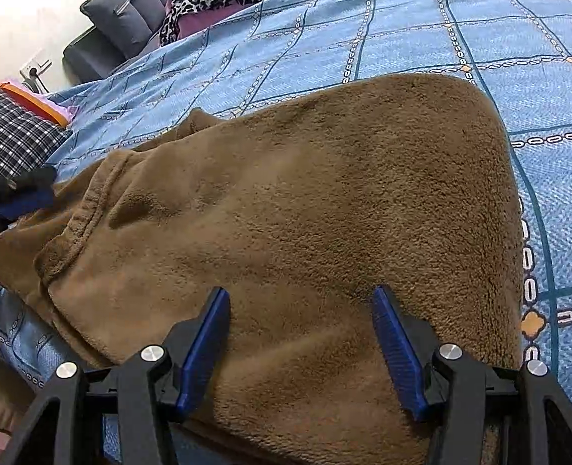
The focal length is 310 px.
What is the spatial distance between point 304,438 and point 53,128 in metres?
0.971

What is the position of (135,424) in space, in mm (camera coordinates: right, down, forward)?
(-32, 41, 51)

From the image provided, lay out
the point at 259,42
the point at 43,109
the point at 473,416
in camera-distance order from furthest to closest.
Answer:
1. the point at 43,109
2. the point at 259,42
3. the point at 473,416

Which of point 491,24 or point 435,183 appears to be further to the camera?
point 491,24

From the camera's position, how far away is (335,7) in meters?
0.445

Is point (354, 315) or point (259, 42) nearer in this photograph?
point (354, 315)

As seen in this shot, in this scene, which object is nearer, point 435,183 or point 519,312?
point 519,312

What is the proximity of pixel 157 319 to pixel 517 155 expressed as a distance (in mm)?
228

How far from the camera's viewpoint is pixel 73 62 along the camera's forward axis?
1.035 m

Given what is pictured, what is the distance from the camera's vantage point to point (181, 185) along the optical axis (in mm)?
178

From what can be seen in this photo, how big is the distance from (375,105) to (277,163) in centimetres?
5.8

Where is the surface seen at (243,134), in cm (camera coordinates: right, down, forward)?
(-2.5, -5.8, 17.6)

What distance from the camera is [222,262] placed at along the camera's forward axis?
0.453 ft

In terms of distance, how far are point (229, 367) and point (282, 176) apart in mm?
90

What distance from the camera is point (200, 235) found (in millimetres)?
153

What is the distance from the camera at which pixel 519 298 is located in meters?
0.087

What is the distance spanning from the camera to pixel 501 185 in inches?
4.00

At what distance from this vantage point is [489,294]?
0.088m

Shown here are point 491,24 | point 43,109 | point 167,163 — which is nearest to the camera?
point 167,163

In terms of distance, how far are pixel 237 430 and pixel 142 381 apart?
3.9 centimetres

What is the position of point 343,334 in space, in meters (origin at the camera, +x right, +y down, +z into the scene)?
(0.020, 0.036, 0.104)

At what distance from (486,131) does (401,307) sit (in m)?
0.088

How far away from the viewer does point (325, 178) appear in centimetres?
13.6
